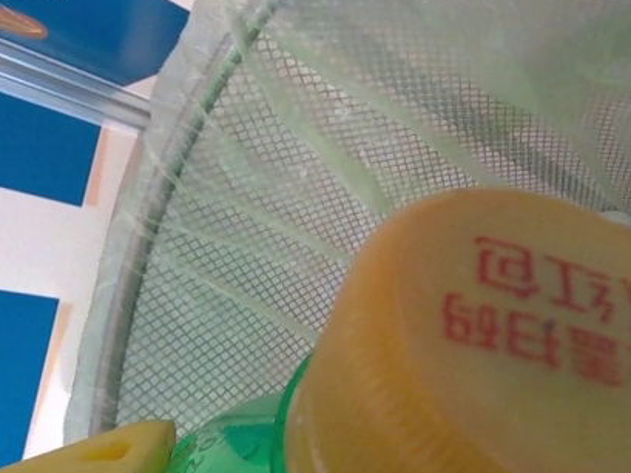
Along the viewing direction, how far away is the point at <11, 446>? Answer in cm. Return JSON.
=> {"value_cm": 67.3}
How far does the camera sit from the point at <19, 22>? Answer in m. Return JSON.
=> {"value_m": 0.566}
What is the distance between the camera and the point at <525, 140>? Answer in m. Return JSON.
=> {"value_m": 0.239}
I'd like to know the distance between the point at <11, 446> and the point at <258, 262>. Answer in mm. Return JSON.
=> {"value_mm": 590}
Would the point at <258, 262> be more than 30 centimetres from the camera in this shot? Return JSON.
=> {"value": false}
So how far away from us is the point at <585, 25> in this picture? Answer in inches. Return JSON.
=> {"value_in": 6.5}
